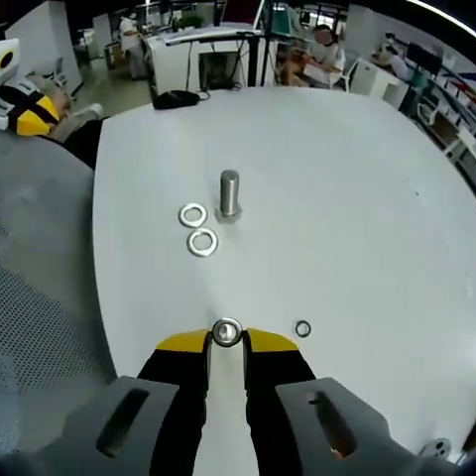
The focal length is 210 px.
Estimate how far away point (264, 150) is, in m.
0.33
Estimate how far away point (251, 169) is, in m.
0.30
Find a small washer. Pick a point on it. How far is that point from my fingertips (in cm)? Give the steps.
Where the fingertips would meet: at (236, 325), depth ≈ 12.8 cm
Small washer: at (195, 223), depth ≈ 25.3 cm
Ahead = object depth − fingertip depth = 25.3 − 12.8 = 12.5 cm
Right of the fingertips ≈ -3.9 cm
Down from the fingertips ≈ -7.5 cm
Distance = √(ahead² + right² + down²) = √(12.5² + (-3.9)² + (-7.5)²) = 15.1 cm
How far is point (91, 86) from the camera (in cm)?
296.4
